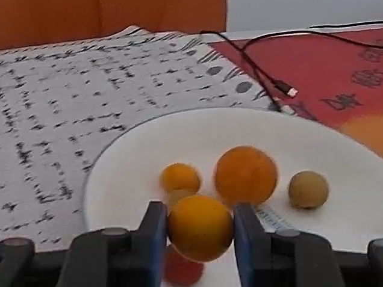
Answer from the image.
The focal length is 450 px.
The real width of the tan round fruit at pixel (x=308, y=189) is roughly 3 centimeters.
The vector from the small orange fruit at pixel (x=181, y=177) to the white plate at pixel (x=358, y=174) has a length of 12 centimeters.
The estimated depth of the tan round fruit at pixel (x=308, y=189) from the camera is 28 centimeters.
